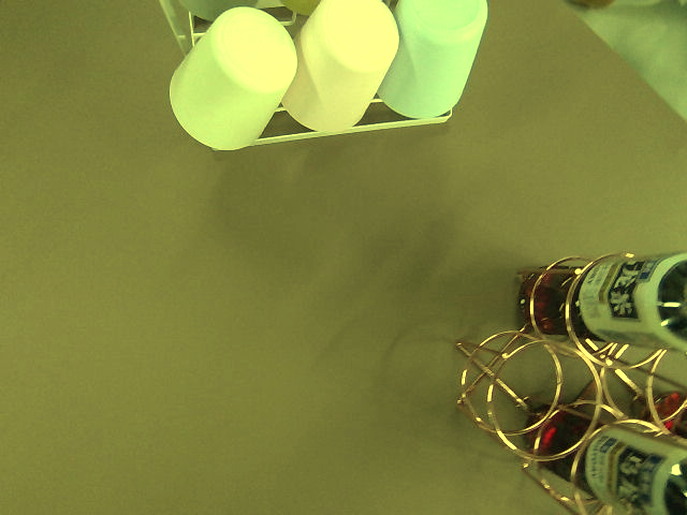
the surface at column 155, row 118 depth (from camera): 42.2 centimeters
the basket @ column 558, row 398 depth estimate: 42.3 centimeters
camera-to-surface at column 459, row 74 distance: 31.7 centimeters
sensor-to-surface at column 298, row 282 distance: 42.2 centimeters
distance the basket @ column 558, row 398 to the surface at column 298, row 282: 24.1 centimeters
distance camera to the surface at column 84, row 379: 41.6 centimeters
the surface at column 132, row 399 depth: 41.7 centimeters
